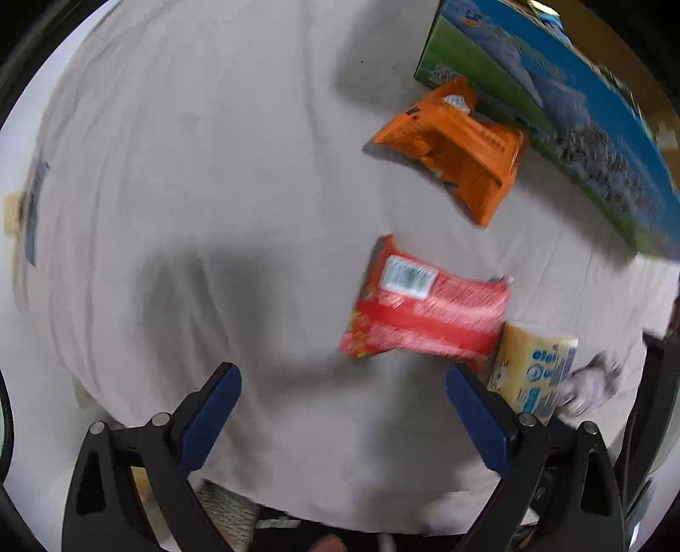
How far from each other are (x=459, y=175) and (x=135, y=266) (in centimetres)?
32.2

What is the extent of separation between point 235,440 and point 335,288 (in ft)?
0.691

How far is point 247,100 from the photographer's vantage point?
7.35 inches

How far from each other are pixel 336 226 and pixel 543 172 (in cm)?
22.1

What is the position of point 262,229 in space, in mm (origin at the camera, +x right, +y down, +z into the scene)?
(-67, -50, 206)

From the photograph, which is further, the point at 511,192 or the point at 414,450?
the point at 414,450

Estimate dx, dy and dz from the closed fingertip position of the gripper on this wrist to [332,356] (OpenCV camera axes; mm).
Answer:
(-9, 24, 91)

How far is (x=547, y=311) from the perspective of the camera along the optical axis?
210 millimetres

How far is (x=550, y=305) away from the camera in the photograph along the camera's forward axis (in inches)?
8.23

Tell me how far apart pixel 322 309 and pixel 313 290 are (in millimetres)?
17

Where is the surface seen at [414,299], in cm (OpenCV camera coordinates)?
(5.4, 0.8, 19.0)

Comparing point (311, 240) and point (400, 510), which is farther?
point (400, 510)

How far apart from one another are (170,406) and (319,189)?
294 mm

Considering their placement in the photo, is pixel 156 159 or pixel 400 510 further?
pixel 400 510

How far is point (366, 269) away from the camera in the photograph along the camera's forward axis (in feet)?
0.685

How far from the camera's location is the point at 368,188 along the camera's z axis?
20.0 cm

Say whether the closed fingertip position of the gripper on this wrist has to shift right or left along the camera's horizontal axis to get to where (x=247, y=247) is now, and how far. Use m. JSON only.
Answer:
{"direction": "left", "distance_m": 0.080}

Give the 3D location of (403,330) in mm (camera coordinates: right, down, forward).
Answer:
(46, 32, 193)

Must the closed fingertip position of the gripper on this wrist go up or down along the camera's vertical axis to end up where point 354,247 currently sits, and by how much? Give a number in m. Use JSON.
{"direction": "up", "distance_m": 0.068}

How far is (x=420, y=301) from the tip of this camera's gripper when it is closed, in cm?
8.7

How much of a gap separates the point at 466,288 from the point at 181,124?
0.311 metres

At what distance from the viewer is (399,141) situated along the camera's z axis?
0.175m

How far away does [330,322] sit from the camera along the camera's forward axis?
0.217 m

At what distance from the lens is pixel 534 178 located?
190 millimetres

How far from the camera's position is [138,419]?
241mm
